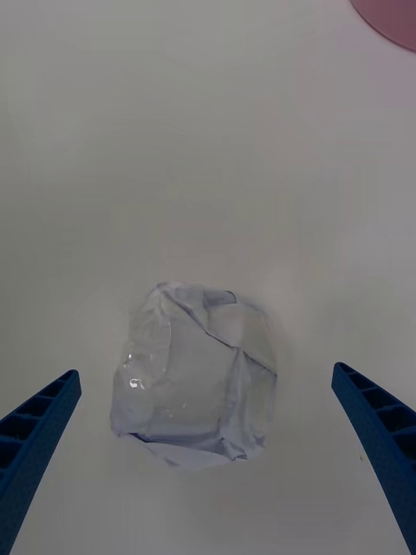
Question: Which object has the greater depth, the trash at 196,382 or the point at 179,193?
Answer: the point at 179,193

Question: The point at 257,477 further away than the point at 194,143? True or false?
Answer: false

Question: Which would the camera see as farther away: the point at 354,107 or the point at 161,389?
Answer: the point at 354,107

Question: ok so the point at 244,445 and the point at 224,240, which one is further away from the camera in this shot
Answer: the point at 224,240

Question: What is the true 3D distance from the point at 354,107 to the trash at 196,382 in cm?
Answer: 19.4 centimeters

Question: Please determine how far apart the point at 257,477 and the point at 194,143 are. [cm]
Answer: 19.0 centimeters

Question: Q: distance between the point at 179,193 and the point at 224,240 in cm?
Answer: 3.9 centimeters

